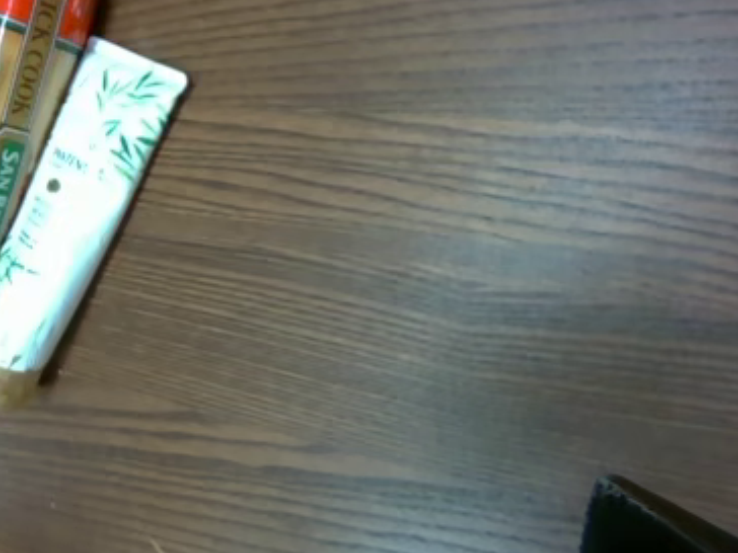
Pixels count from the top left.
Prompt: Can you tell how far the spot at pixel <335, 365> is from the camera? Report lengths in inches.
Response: 12.9 in

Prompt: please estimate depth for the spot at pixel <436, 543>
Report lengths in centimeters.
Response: 31.6 cm

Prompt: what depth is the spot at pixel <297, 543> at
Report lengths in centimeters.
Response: 33.6 cm

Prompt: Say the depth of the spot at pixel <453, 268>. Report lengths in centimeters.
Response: 31.1 cm

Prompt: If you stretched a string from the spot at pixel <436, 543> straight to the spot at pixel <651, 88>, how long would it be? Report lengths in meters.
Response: 0.220 m

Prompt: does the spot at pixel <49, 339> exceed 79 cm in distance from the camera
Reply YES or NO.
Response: NO

